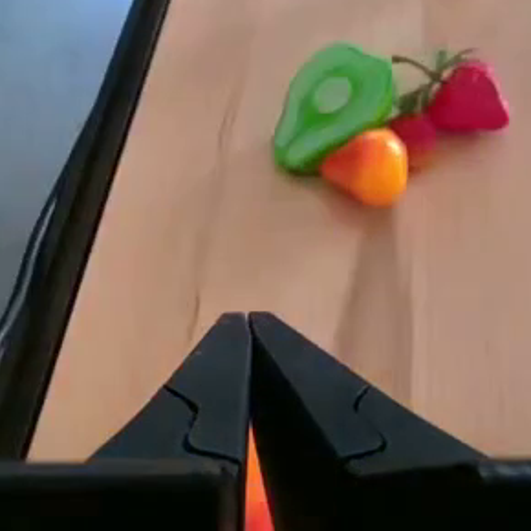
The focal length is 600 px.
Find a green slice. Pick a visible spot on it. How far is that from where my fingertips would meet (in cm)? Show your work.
Where the fingertips would meet: at (256, 332), depth: about 10.9 cm
Green slice: at (339, 101), depth: about 25.6 cm
Ahead = object depth - fingertip depth = 25.6 - 10.9 = 14.7 cm
Right of the fingertips: about 5.0 cm
Down from the fingertips: about -7.4 cm
Straight-line distance = sqrt(ahead^2 + right^2 + down^2) = sqrt(14.7^2 + 5.0^2 + (-7.4)^2) = 17.2 cm
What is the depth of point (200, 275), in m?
0.245
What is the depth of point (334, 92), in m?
0.258
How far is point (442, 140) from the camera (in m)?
0.270
